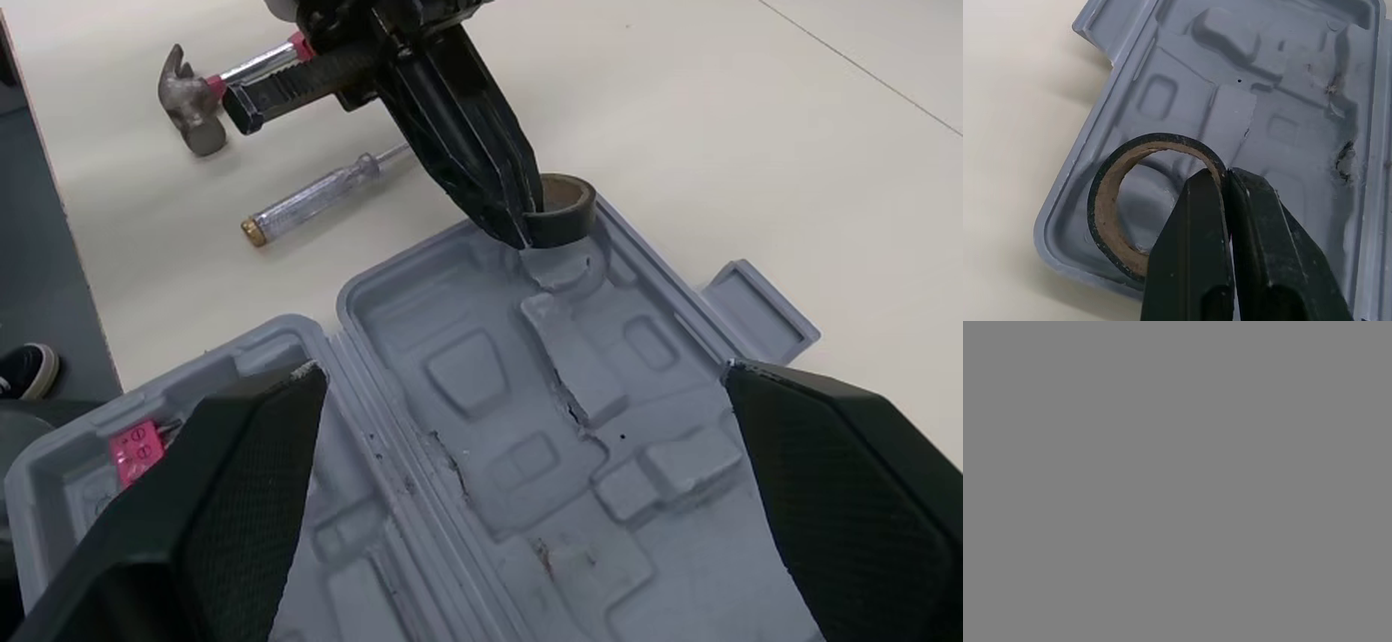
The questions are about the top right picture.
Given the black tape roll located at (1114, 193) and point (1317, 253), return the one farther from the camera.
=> the black tape roll located at (1114, 193)
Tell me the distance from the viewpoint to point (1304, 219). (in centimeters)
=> ~14.9 cm
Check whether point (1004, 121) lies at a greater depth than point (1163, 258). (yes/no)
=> yes
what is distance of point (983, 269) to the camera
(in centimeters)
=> ~12.5 cm
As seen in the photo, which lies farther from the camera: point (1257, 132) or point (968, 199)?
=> point (1257, 132)
